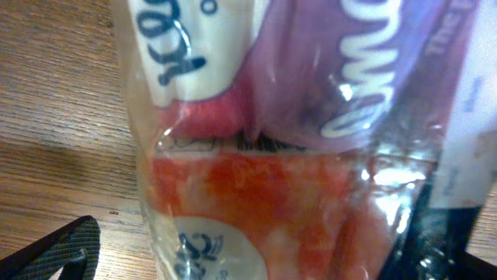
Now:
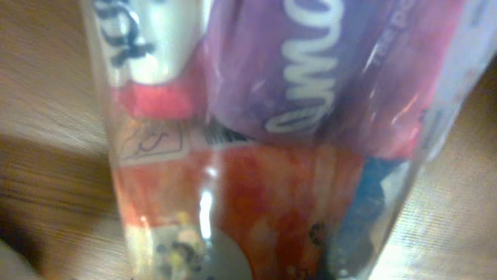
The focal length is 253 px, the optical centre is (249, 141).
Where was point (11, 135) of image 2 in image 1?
out of view
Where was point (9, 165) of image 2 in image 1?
out of view
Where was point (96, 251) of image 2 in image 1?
hidden
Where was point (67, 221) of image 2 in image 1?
[23, 226]
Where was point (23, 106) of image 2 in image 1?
out of view
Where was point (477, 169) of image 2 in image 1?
out of view
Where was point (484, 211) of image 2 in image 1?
out of view
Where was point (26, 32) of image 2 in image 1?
out of view
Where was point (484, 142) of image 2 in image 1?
out of view
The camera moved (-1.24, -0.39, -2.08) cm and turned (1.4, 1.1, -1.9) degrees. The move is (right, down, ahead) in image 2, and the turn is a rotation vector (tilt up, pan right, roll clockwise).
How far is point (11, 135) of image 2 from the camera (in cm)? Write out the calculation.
In image 1: out of view, so can't triangulate
Depth by eye ≈ 12.3 cm
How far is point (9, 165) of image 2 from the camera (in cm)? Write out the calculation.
In image 1: out of view, so can't triangulate
Depth by eye ≈ 12.9 cm
